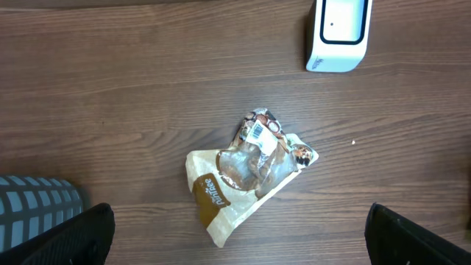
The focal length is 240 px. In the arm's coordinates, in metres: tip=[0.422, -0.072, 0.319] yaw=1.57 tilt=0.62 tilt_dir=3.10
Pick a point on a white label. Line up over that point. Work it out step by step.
White label: pixel (260, 137)
Where the gripper would land: (230, 185)
Gap right in the image ≈ 0.048 m
Gap up in the image ≈ 0.074 m
Image right, in the arm's axes = (cos(yaw), sin(yaw)) = (cos(1.57), sin(1.57)) = (0.001, 1.000)
Image up, in the arm's axes = (-sin(yaw), cos(yaw)) = (-1.000, 0.001)
Move = gap right · image right + gap up · image up = 0.048 · (0.001, 1.000) + 0.074 · (-1.000, 0.001) = (-0.074, 0.048) m
Target = tip + move = (0.422, -0.072) + (-0.074, 0.048) = (0.348, -0.024) m
Distance to move = √((-0.074)² + 0.048²) = 0.088 m
Lined up already (within 0.02 m)? 0.088 ≥ 0.02, so no
